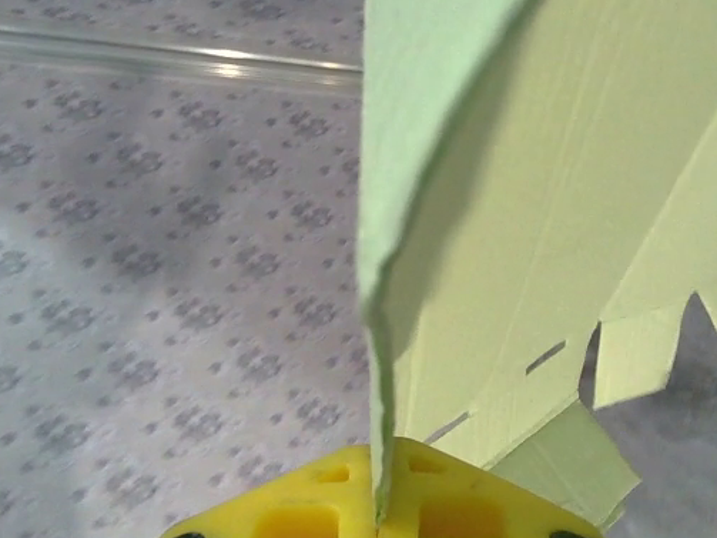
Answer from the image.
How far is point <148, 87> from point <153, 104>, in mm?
about 21 mm

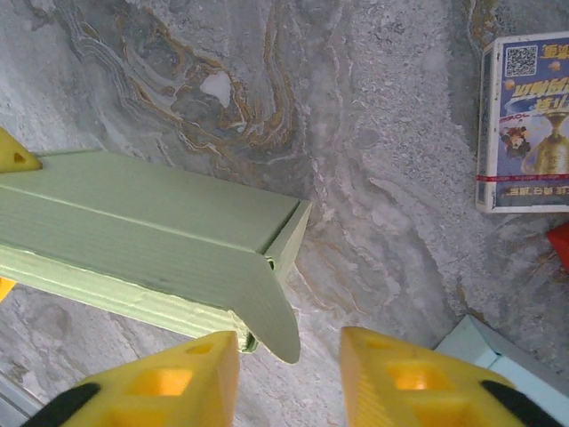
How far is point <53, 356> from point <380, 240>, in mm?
about 268 mm

